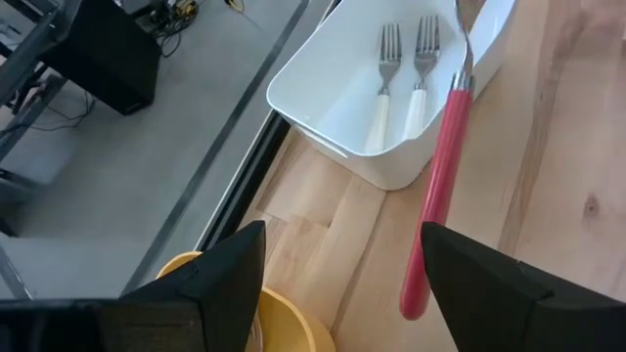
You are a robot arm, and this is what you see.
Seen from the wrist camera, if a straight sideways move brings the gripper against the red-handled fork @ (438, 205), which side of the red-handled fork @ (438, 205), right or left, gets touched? Left.
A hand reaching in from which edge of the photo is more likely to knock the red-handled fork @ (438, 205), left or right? Right.
